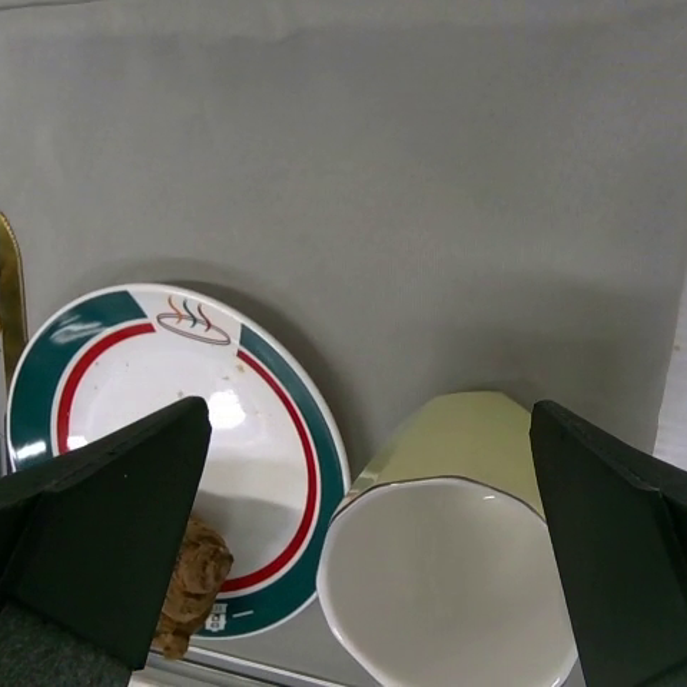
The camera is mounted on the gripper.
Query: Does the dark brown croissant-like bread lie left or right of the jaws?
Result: left
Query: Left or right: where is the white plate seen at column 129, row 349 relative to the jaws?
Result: left
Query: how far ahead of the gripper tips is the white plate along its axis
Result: 104 millimetres
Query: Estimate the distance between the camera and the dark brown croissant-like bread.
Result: 252 millimetres
